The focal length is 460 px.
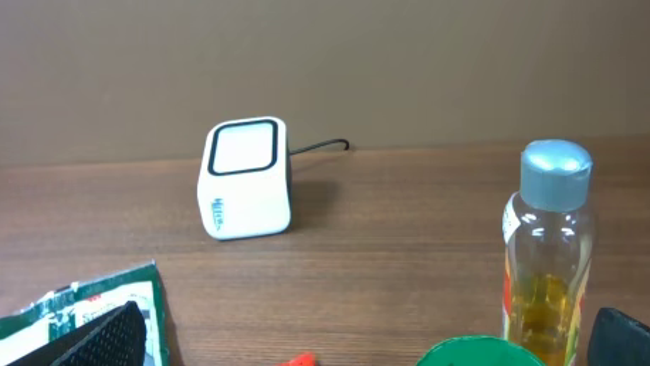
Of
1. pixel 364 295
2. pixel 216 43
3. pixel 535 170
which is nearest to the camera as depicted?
pixel 535 170

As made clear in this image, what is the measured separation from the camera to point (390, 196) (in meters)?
0.52

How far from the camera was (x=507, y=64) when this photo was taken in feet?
1.82

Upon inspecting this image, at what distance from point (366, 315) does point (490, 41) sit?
1.233 feet

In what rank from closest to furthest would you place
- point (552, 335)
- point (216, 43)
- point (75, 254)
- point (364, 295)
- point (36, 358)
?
1. point (36, 358)
2. point (552, 335)
3. point (364, 295)
4. point (75, 254)
5. point (216, 43)

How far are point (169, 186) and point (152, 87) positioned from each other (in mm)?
148

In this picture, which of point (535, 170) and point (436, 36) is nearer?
point (535, 170)

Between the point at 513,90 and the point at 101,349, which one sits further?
the point at 513,90

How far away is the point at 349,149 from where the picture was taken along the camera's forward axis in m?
0.65

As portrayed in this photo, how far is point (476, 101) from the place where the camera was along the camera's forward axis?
587 millimetres

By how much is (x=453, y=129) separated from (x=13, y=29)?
0.61 m

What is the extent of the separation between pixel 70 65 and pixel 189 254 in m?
0.38

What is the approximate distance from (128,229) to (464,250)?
36.8cm

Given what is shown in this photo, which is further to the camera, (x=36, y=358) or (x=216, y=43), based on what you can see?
(x=216, y=43)

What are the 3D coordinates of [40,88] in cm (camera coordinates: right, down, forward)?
(-40.7, -13.7, 69.2)

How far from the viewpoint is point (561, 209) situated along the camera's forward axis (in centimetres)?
20.5

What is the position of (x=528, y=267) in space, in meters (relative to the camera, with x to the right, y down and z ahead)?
(0.099, 0.041, 0.217)

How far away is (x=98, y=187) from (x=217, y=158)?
24.8cm

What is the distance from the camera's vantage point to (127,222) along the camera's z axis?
0.55 meters

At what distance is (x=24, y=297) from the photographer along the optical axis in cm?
45.4

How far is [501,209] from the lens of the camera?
1.508 ft

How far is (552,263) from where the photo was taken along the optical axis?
0.694ft

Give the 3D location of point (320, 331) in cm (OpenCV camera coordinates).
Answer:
(-0.3, 11.2, 35.5)
